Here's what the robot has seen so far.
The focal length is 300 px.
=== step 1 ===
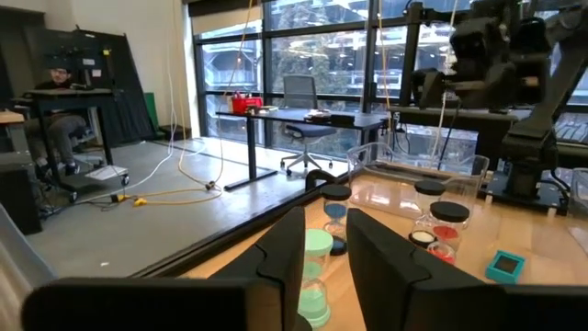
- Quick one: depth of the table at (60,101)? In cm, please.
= 261
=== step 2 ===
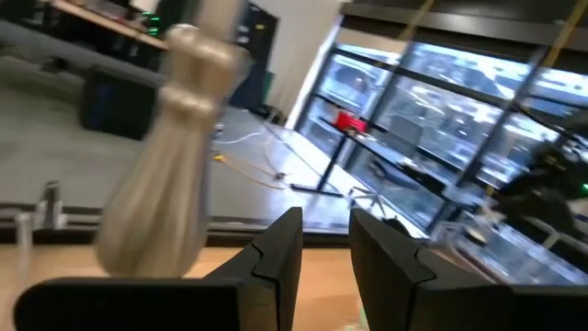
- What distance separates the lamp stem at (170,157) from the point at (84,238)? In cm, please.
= 24
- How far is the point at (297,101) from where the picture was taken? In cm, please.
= 536
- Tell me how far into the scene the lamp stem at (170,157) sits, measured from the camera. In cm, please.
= 16
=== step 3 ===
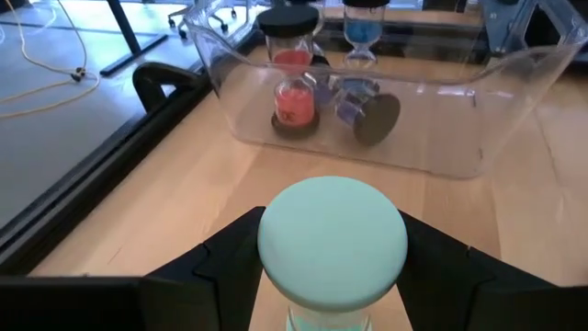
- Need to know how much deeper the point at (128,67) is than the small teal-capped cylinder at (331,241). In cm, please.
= 227
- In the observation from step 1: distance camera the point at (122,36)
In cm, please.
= 445
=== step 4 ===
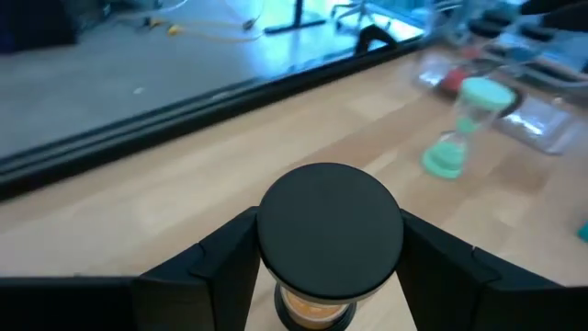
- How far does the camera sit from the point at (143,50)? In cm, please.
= 223
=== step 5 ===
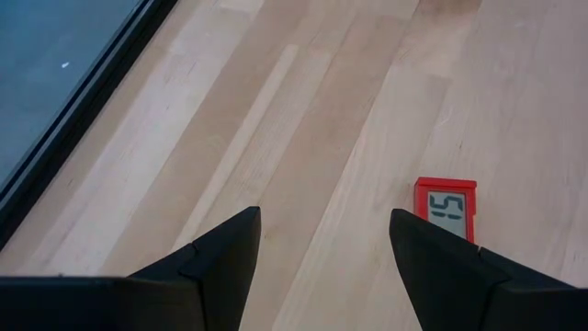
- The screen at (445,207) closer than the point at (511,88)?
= yep
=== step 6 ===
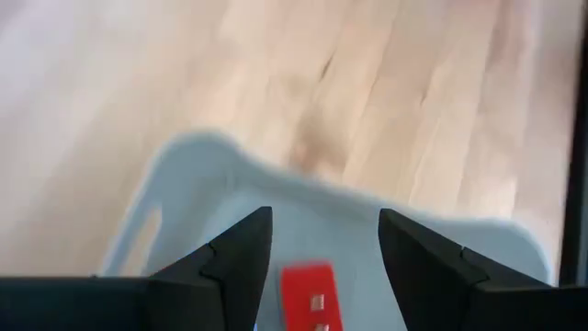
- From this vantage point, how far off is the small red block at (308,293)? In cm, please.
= 15
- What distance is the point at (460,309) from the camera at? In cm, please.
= 6
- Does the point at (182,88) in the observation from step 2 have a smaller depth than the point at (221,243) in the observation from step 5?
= nope
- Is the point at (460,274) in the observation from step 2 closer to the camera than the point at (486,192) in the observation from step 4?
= yep
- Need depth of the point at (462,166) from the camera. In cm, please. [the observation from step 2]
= 336
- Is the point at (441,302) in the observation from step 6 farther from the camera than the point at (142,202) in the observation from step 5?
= nope
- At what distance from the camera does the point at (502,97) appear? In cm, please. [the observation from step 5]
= 21
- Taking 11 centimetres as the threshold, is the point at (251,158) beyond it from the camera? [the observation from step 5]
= yep
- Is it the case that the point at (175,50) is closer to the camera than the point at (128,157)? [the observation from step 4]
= nope
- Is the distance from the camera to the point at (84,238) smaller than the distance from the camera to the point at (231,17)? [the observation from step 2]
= nope
